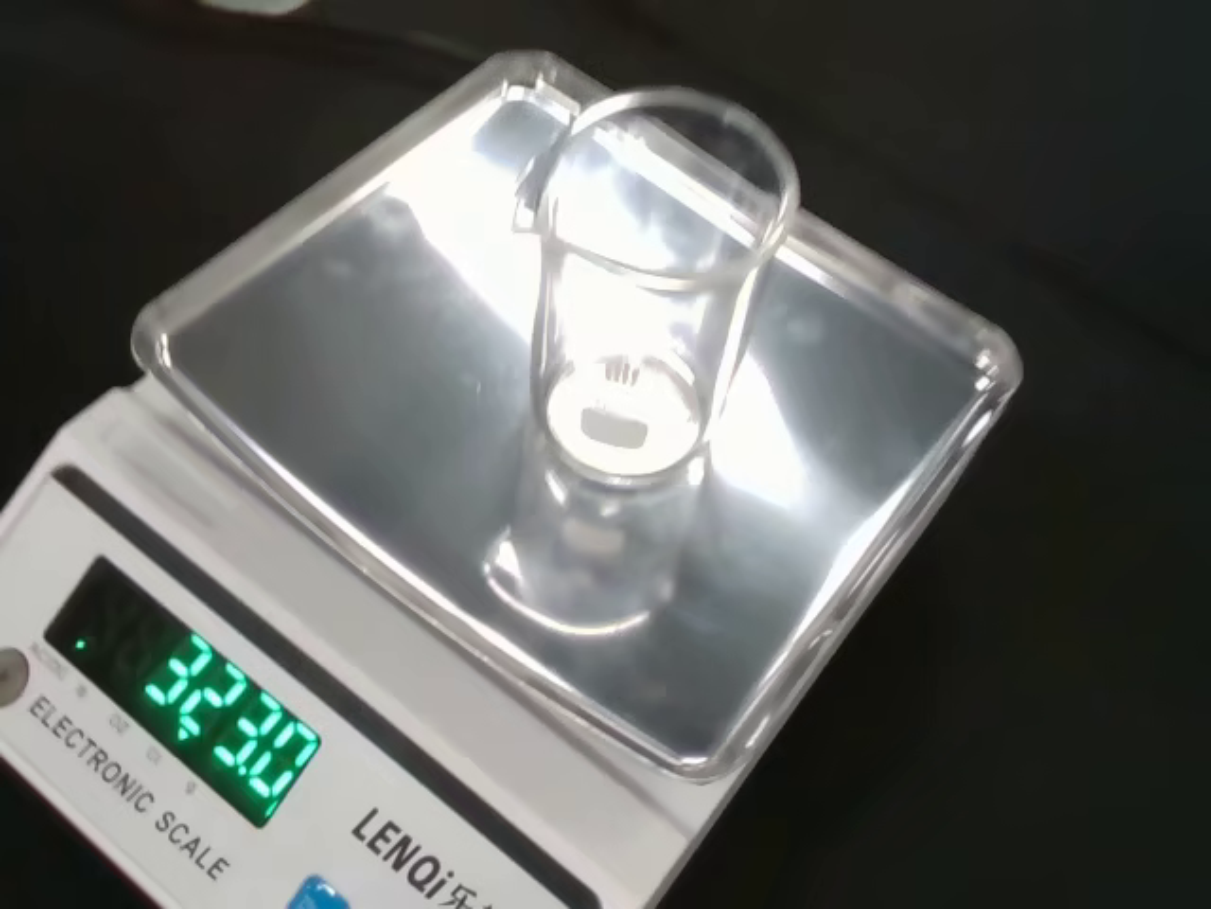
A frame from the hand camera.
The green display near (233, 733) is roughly 0.025 meters across.
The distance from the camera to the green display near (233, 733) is 0.277 meters.
